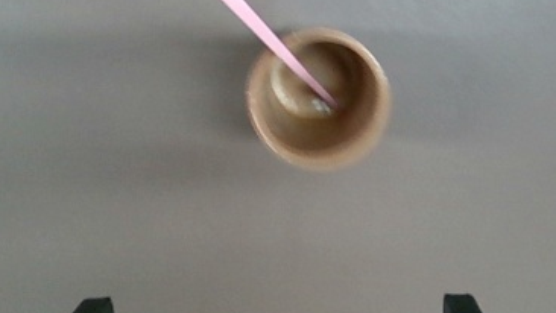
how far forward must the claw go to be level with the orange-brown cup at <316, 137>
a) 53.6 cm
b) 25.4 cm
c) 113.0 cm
b) 25.4 cm
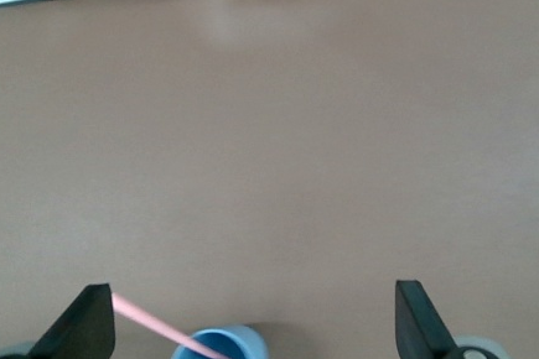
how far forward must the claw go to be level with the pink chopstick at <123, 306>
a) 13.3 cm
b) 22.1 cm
b) 22.1 cm
